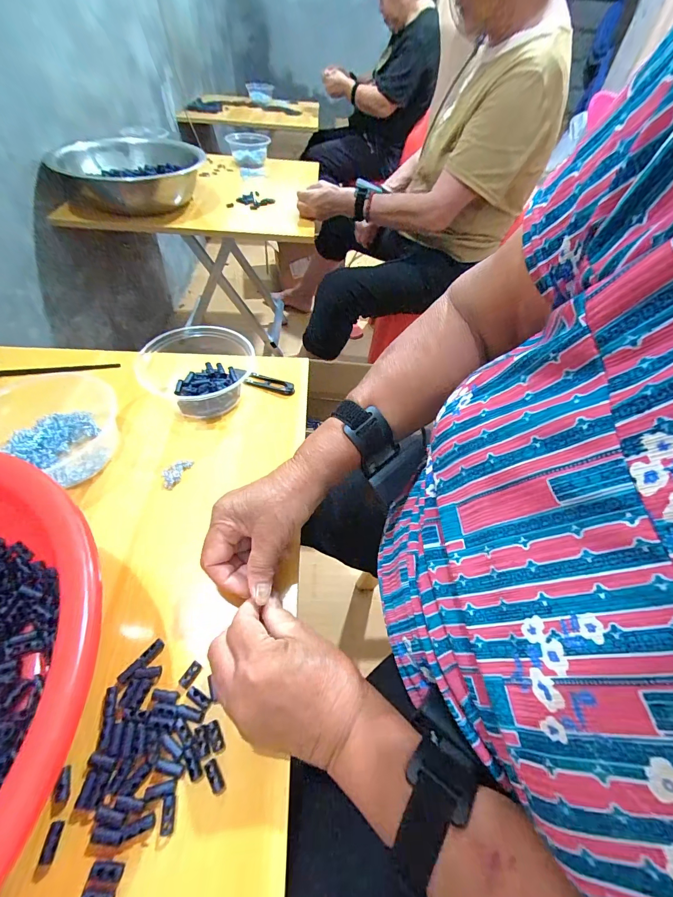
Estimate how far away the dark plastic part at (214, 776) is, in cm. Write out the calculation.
Edges: (208, 760), (221, 793)
Actual span ≈ 2.4 cm
Span in pixels = √((221 − 208)² + (793 − 760)²) = 35 px
Focal length ≈ 360 px
Depth = focal length × actual span ÷ span in pixels = 360 × 2.4 ÷ 35 = 24.7 cm
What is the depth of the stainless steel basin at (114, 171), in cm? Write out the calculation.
Edges: (42, 163), (203, 163)
Actual span ≈ 37.9 cm
Span in pixels = 203 − 42 = 161 px
Depth = focal length × actual span ÷ span in pixels = 360 × 37.9 ÷ 161 = 84.7 cm
